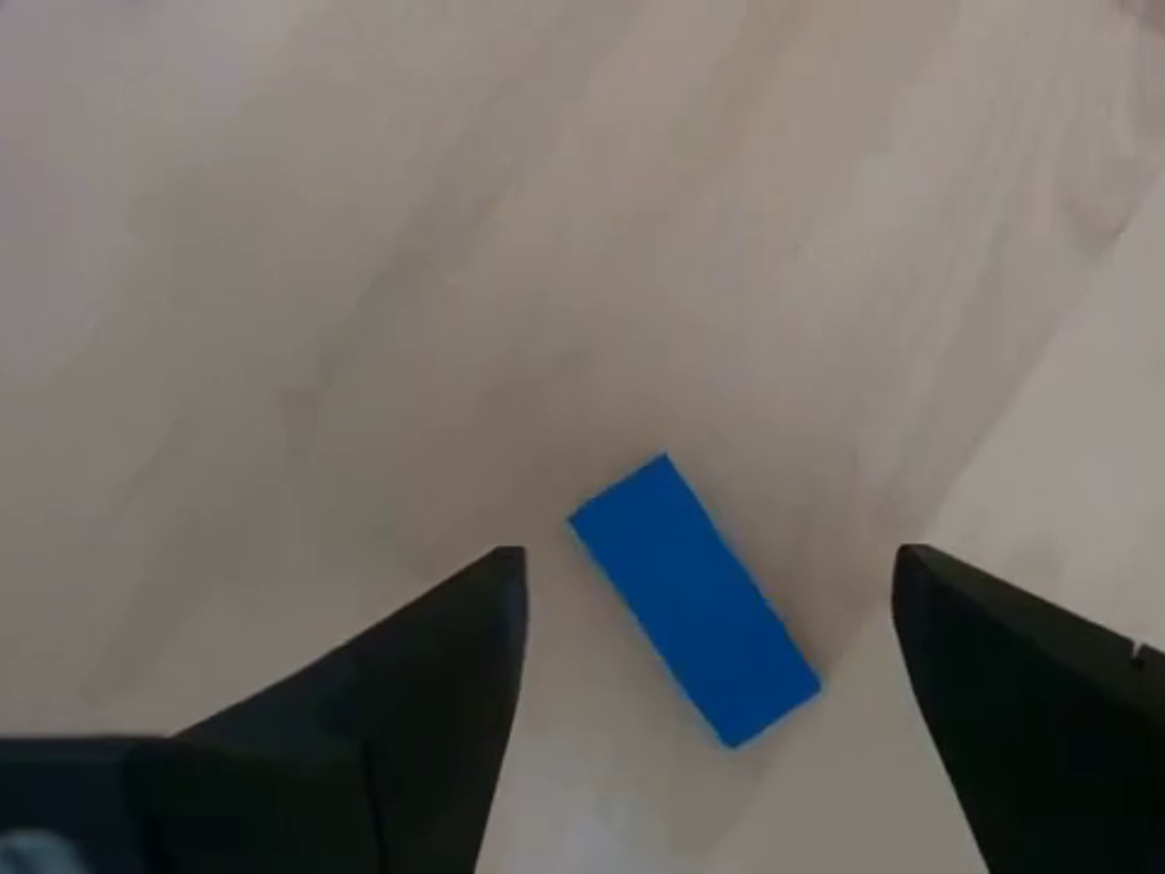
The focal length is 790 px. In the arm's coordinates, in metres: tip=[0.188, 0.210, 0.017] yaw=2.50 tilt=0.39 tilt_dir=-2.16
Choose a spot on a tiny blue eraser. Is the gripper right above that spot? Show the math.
Tiny blue eraser: pixel (692, 603)
Going straight down, the gripper lands at: (699, 558)
Offset right in the image ≈ -0.001 m
Offset up in the image ≈ -0.007 m
Image right, in the arm's axes = (cos(yaw), sin(yaw)) = (cos(2.50), sin(2.50)) = (-0.801, 0.598)
Image up, in the arm's axes = (-sin(yaw), cos(yaw)) = (-0.598, -0.801)
Move = offset right × image right + offset up × image up = -0.001 × (-0.801, 0.598) + (-0.007) × (-0.598, -0.801) = (0.005, 0.005) m
Target = tip + move = (0.188, 0.210) + (0.005, 0.005) = (0.193, 0.215) m
Distance to move = √(0.005² + 0.005²) = 0.007 m
Lined up (within 0.02 m)? 0.007 < 0.02, so yes
